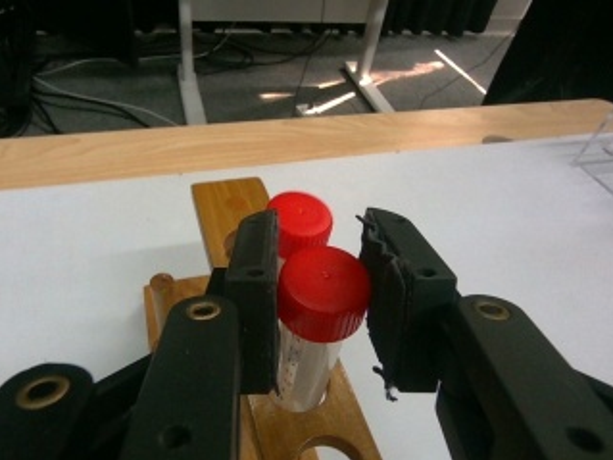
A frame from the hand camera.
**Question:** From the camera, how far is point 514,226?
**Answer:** about 13.7 inches

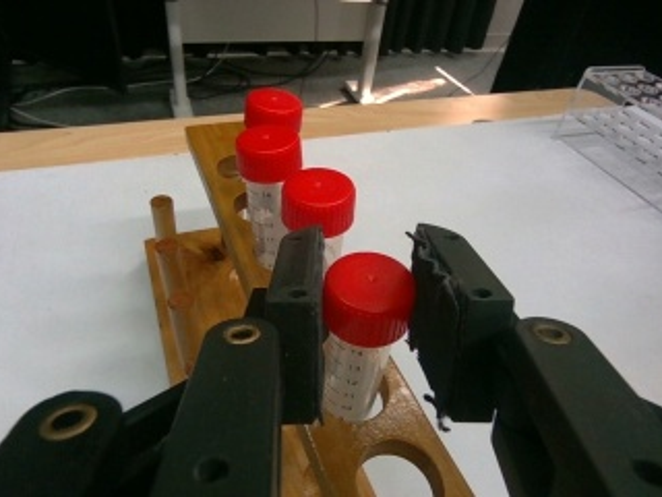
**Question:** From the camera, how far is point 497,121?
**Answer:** about 19.1 inches

